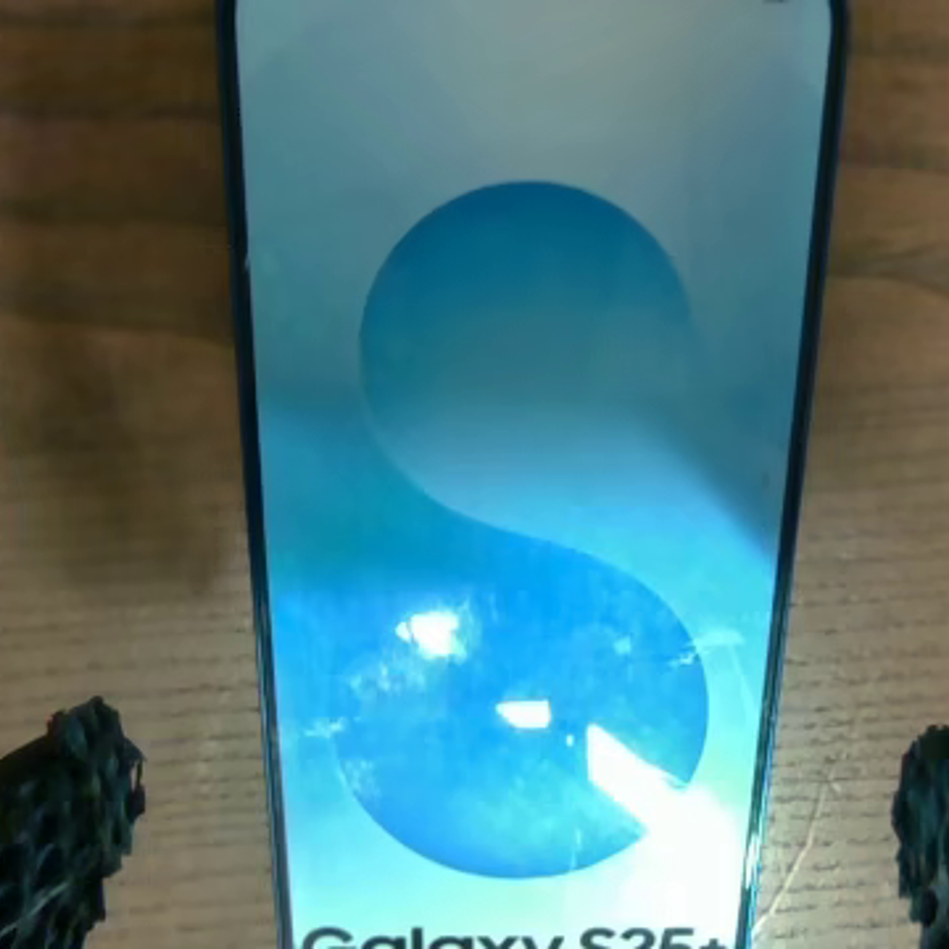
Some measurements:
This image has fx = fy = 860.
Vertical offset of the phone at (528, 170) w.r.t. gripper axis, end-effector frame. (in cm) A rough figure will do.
up: 6 centimetres
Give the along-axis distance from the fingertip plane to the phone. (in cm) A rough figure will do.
4 centimetres
